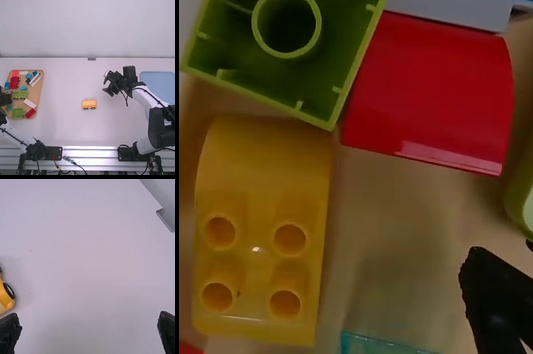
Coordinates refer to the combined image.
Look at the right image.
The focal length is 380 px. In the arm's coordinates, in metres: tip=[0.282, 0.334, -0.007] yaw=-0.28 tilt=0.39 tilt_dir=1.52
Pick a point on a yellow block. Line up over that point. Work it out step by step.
Yellow block: pixel (261, 229)
Spot straight below the gripper: (310, 268)
Gap right in the image ≈ -0.010 m
Gap up in the image ≈ 0.011 m
Image right, in the arm's axes = (cos(yaw), sin(yaw)) = (cos(-0.28), sin(-0.28)) = (0.961, -0.276)
Image up, in the arm's axes = (-sin(yaw), cos(yaw)) = (0.276, 0.961)
Move = gap right × image right + gap up × image up = -0.010 × (0.961, -0.276) + 0.011 × (0.276, 0.961) = (-0.007, 0.013) m
New position = tip + move = (0.282, 0.334) + (-0.007, 0.013) = (0.275, 0.347) m
Distance to move = √((-0.007)² + 0.013²) = 0.015 m
Lined up to begin with (within 0.02 m)? 0.015 < 0.02, so yes
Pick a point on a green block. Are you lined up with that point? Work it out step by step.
Green block: pixel (363, 21)
Spot straight below the gripper: (310, 268)
Gap right in the image ≈ 0.012 m
Gap up in the image ≈ 0.056 m
Image right, in the arm's axes = (cos(yaw), sin(yaw)) = (cos(-0.28), sin(-0.28)) = (0.961, -0.276)
Image up, in the arm's axes = (-sin(yaw), cos(yaw)) = (0.276, 0.961)
Move = gap right × image right + gap up × image up = 0.012 × (0.961, -0.276) + 0.056 × (0.276, 0.961) = (0.027, 0.051) m
New position = tip + move = (0.282, 0.334) + (0.027, 0.051) = (0.309, 0.385) m
Distance to move = √(0.027² + 0.051²) = 0.058 m
Lined up (within 0.02 m)? 0.058 ≥ 0.02, so no
